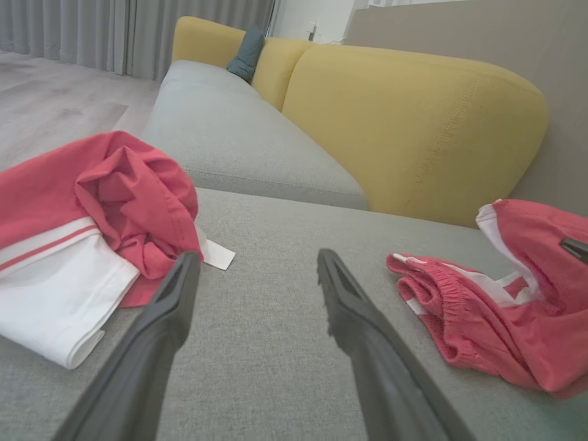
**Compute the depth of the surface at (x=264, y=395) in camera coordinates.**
19 centimetres

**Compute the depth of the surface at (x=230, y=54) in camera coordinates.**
248 centimetres

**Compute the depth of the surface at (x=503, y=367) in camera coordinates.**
27 centimetres

